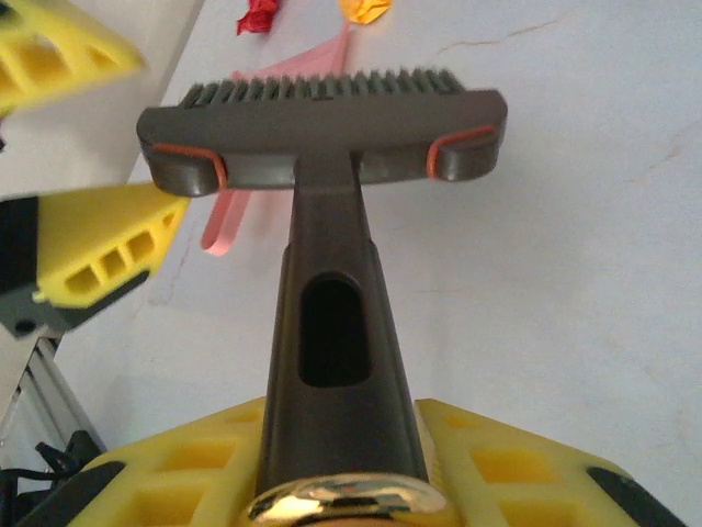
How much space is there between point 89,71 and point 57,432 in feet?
1.64

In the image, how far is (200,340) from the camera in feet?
1.20

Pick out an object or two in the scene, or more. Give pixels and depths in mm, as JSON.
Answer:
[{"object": "pink dustpan handle", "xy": [228, 214], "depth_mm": 319}, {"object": "dark grey brush", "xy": [329, 143], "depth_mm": 139}, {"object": "table", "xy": [570, 253], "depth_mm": 206}]

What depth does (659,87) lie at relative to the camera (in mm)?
202

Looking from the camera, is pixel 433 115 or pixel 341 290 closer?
pixel 341 290

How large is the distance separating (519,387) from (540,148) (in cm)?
12.4

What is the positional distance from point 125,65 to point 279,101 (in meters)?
0.05

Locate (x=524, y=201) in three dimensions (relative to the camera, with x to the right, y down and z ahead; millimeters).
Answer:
(93, -33, 227)

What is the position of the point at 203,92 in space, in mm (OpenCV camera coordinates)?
(-58, -69, 172)

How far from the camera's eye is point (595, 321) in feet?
0.63

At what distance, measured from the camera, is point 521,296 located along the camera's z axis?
215 mm

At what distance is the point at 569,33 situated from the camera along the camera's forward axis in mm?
236

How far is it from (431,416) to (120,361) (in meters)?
0.44

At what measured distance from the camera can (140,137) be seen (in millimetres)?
149

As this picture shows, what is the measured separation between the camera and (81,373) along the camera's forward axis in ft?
1.58

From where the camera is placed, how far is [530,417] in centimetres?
19.8

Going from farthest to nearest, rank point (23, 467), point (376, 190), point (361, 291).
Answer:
point (23, 467), point (376, 190), point (361, 291)

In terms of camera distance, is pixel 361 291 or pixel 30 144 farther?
pixel 30 144
